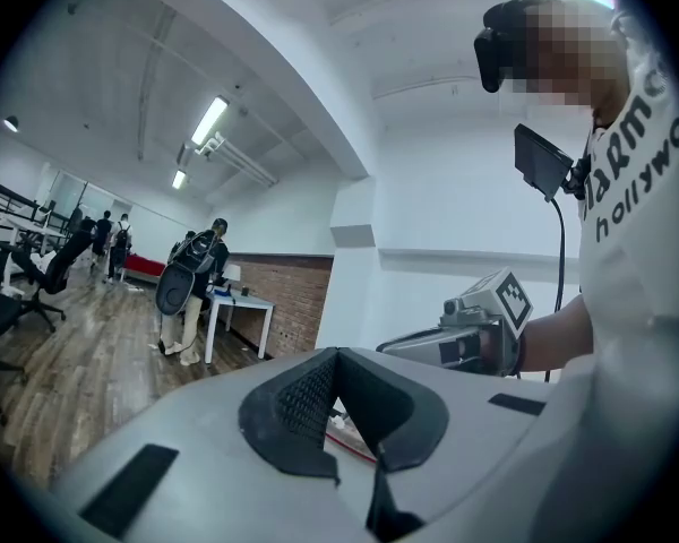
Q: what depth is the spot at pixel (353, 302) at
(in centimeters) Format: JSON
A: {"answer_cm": 141.4}
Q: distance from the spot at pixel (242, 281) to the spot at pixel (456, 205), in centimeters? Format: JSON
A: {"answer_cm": 319.7}
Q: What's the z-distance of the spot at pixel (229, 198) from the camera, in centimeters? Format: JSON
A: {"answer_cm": 416.2}
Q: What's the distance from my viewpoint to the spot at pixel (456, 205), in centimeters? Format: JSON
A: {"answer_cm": 117.1}
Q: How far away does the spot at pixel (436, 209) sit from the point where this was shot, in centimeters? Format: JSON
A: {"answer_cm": 125.3}
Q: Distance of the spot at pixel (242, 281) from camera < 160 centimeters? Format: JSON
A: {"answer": false}
